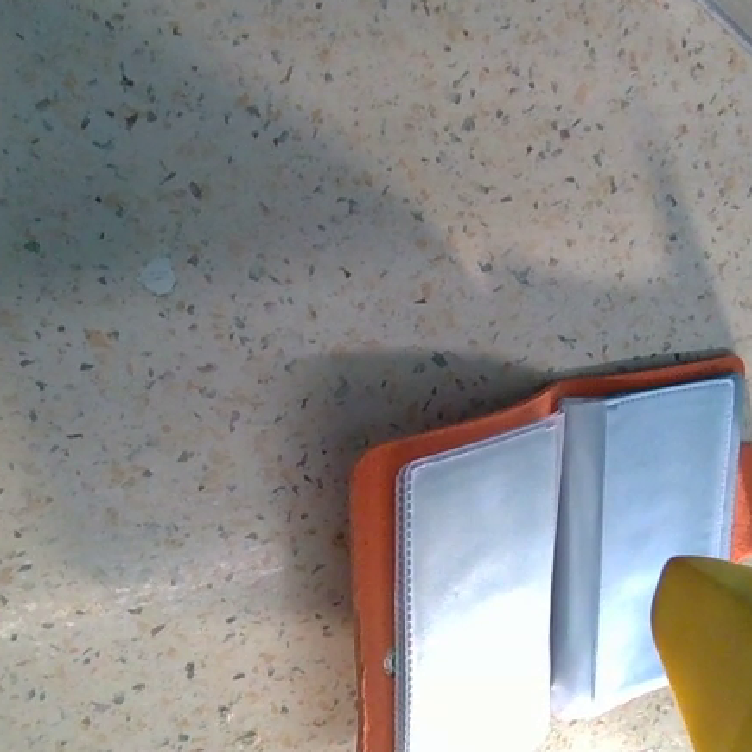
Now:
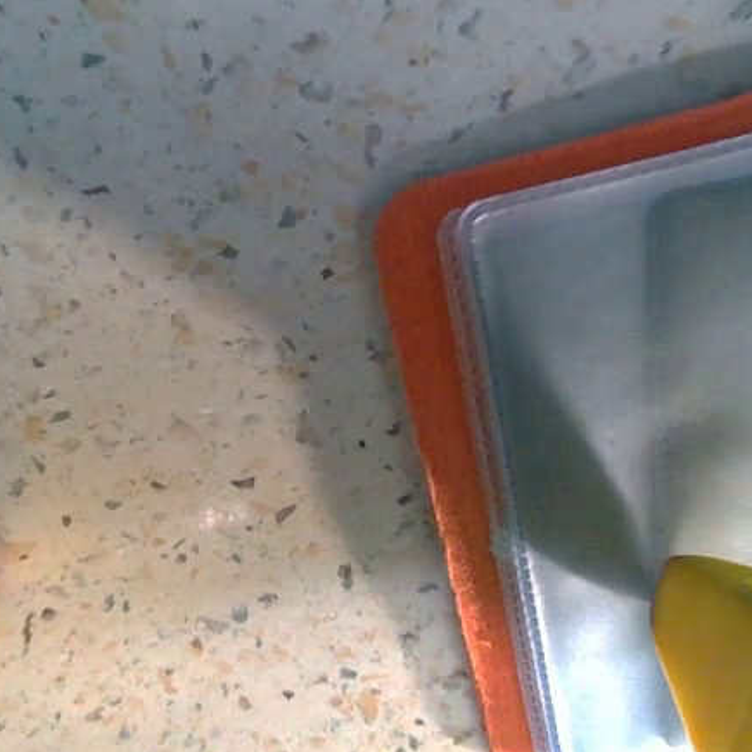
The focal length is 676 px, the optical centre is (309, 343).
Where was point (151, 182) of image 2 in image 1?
[108, 433]
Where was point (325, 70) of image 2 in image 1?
[214, 381]
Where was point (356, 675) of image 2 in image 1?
[189, 738]
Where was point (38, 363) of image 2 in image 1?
[18, 535]
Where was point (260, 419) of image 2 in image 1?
[150, 570]
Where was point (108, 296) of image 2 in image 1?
[70, 496]
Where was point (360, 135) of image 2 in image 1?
[228, 415]
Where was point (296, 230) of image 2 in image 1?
[187, 463]
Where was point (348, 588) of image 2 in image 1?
[190, 678]
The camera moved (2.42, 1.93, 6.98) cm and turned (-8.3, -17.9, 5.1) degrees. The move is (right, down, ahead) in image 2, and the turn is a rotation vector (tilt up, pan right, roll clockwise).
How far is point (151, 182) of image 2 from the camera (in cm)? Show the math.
In image 1: (108, 433)
Lens distortion: small
Without the rotation = (108, 433) rotated by (8.3, 17.9, -5.1) degrees = (330, 340)
Parallax in x = 330 - 151 = 179 px
Pixels from centre = 330 - 309 = 21 px
Depth = (focal length · move right - pixels from centre · move ahead) / parallax = (676 · 2.42 - 21 · 6.98) / 179 = (1635.92 - 146.58) / 179 = 1489.34 / 179 = 8.3 cm
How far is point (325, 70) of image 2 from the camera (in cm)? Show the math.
In image 1: (214, 381)
Lens distortion: small
Without the rotation = (214, 381) rotated by (8.3, 17.9, -5.1) degrees = (426, 281)
Parallax in y = 281 - 70 = 211 px
Pixels from centre = 281 - 343 = -62 px
Depth = (focal length · move down - pixels from centre · move ahead) / parallax = (676 · 1.93 - (-62) · 6.98) / 211 = (1304.68 - (-432.76)) / 211 = 1737.44 / 211 = 8.2 cm
